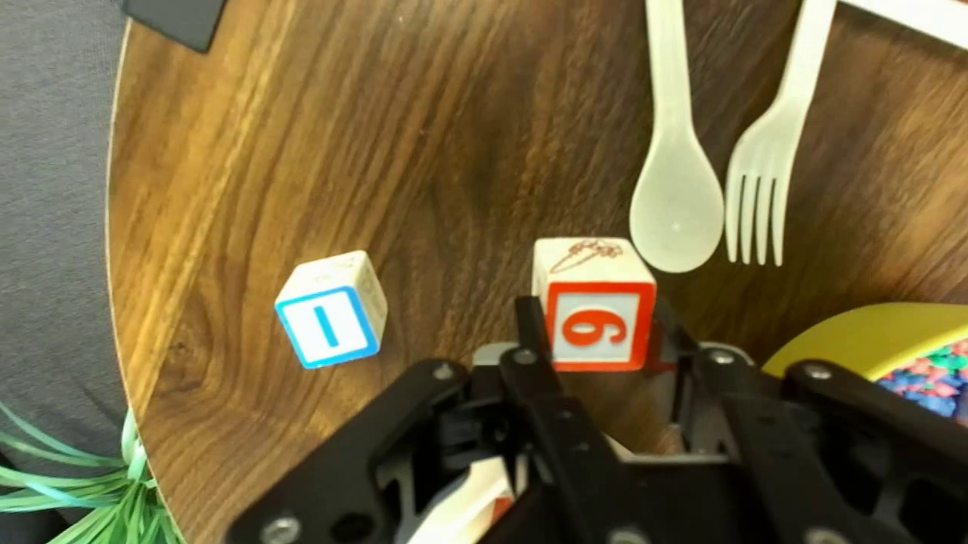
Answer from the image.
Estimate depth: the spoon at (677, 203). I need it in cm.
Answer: 21.2 cm
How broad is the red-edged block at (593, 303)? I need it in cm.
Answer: 3.2 cm
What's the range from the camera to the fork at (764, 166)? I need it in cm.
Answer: 21.3 cm
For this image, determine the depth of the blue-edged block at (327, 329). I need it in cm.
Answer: 19.6 cm
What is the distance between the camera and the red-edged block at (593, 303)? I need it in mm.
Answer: 153 mm
